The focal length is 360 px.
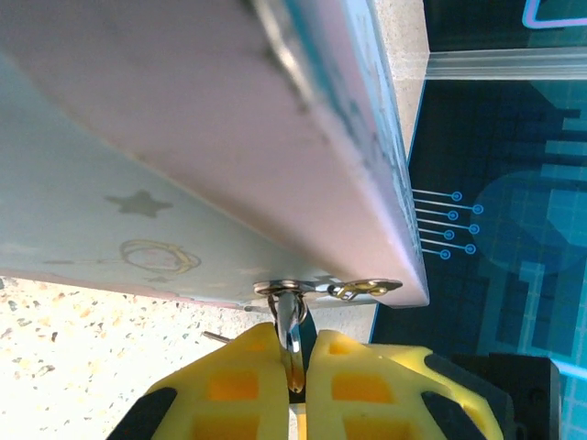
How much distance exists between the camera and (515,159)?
0.628 meters

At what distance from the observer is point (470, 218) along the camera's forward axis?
2.110ft

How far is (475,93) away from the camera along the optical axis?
676 mm

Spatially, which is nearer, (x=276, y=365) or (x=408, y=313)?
(x=276, y=365)

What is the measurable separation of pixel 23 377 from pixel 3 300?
1.17 inches

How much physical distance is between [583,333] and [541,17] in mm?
494

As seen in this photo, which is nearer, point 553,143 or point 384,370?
point 384,370

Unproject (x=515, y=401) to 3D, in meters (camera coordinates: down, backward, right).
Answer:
(0.069, -0.134, 0.084)

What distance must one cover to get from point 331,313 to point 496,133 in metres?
0.489

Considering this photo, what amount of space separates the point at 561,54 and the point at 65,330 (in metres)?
0.783

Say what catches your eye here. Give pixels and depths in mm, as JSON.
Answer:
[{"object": "padlock", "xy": [293, 353], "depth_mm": 76}, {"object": "thin metal pin", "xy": [215, 337], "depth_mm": 212}]

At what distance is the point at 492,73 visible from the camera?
65.3cm

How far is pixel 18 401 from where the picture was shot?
0.392 feet

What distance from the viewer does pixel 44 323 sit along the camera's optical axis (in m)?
0.122

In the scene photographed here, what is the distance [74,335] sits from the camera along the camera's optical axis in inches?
5.24

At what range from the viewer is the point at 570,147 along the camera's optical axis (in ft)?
1.957

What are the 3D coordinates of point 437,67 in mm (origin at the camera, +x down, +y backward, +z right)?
(-297, -692, 280)

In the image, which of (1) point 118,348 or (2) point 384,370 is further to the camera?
(1) point 118,348
